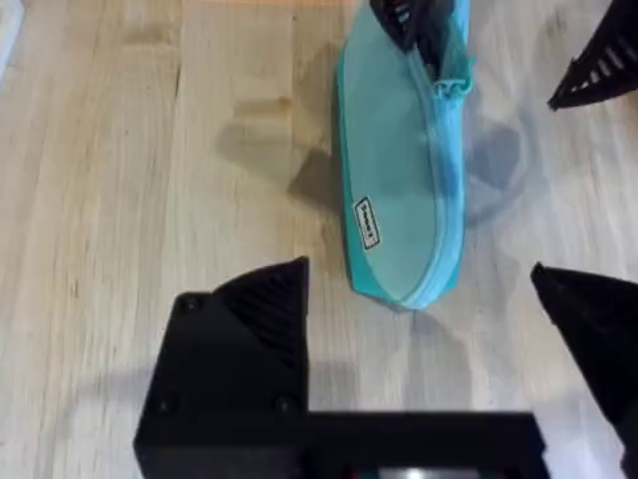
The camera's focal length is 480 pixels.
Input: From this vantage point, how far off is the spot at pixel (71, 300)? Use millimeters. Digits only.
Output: 325
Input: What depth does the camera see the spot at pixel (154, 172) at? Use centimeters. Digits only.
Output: 35.9
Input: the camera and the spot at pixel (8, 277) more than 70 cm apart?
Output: No.
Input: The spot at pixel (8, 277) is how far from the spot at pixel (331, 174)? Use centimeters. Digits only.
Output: 23.8
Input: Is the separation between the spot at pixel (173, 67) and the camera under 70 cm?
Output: Yes.
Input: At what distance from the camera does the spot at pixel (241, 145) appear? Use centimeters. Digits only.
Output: 37.4
